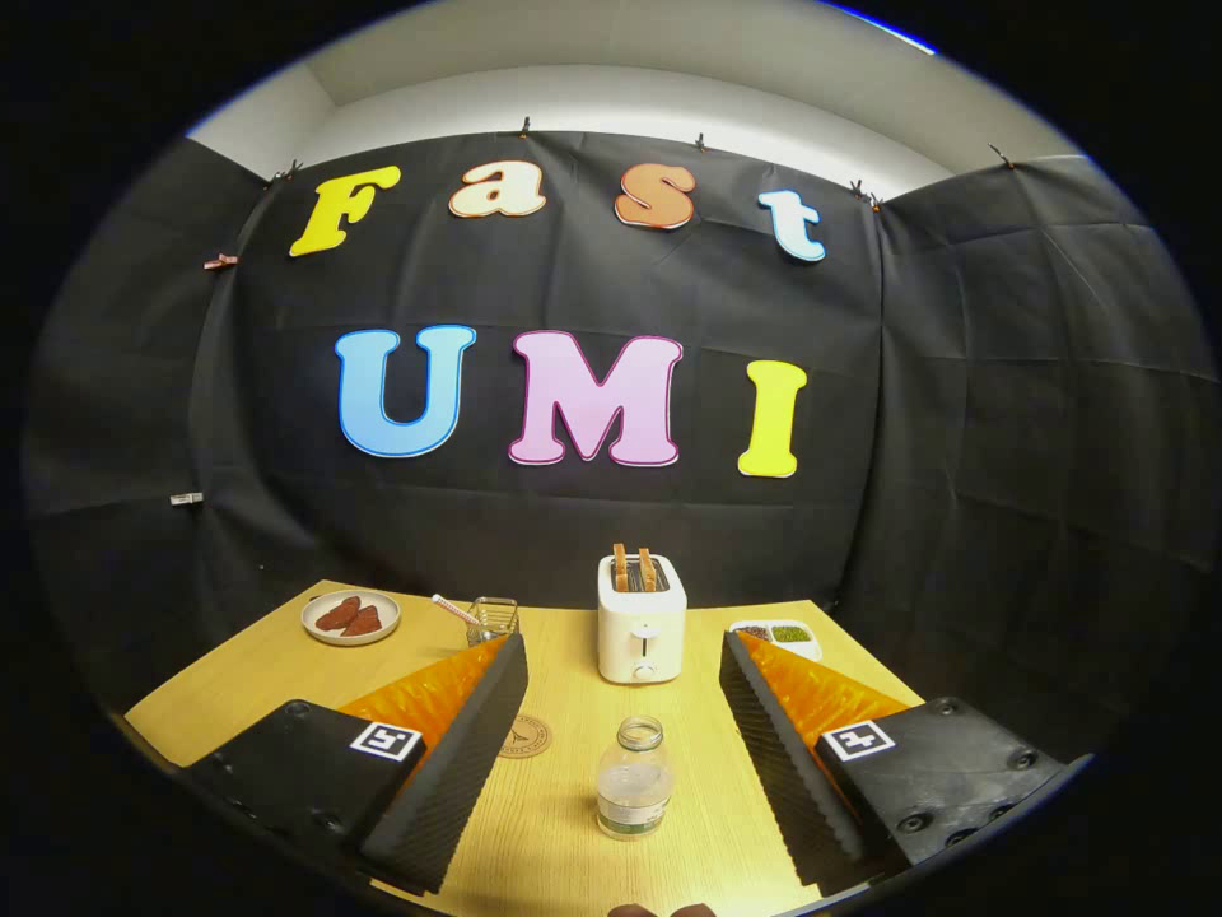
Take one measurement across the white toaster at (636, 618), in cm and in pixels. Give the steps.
Actual span ≈ 11.5 cm
Opposite edges: (598, 618), (684, 618)
Apparent span = 684 - 598 = 86 px
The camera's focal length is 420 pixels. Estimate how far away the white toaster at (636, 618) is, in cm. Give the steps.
Distance from the camera = focal length * actual span / apparent span = 420 * 11.5 / 86 = 56.2 cm
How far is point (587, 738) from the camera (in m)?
0.42
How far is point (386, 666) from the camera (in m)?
0.51
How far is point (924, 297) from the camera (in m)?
0.81
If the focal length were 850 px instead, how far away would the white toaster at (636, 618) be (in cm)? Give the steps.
Distance from the camera = focal length * actual span / apparent span = 850 * 11.5 / 86 = 113.7 cm
